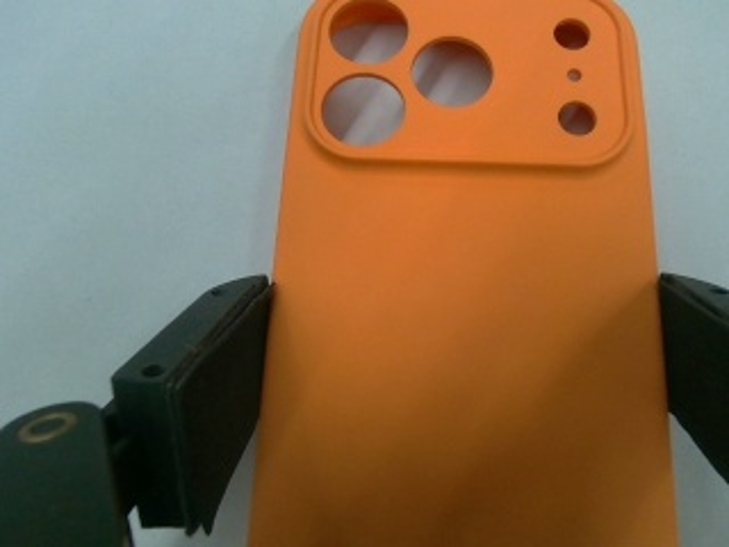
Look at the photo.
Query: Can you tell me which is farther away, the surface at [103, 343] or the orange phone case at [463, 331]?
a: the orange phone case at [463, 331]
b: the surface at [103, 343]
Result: b: the surface at [103, 343]
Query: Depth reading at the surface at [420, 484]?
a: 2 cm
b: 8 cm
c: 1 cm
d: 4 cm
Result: b: 8 cm
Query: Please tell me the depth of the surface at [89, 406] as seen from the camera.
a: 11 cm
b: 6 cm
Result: b: 6 cm
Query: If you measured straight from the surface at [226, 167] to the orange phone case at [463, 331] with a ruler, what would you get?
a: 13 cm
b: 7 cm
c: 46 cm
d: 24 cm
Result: b: 7 cm
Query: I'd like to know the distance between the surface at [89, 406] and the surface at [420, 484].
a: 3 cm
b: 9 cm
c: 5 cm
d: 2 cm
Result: c: 5 cm
